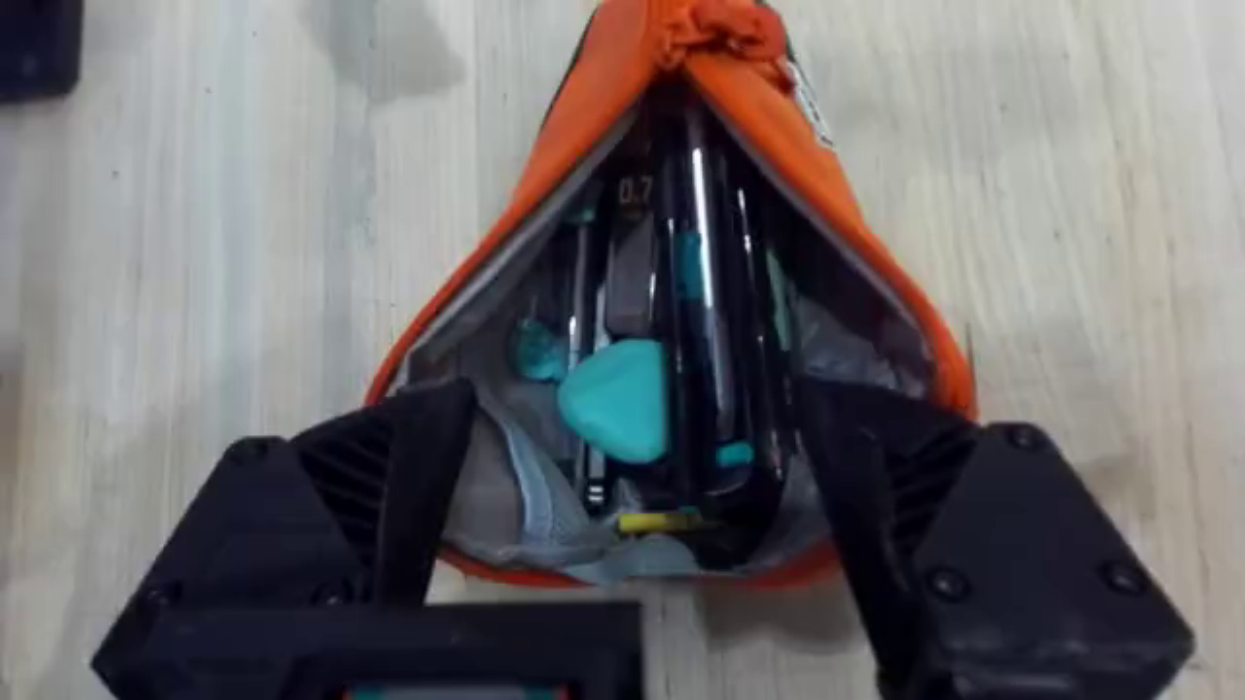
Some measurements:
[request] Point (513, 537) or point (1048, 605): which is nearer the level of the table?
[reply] point (513, 537)
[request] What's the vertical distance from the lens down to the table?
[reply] around 265 millimetres
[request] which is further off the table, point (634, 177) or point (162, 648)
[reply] point (162, 648)
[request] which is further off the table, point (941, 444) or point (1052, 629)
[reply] point (1052, 629)
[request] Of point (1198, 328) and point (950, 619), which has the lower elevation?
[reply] point (1198, 328)
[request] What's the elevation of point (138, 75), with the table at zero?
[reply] around 0 millimetres
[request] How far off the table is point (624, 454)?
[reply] around 27 millimetres
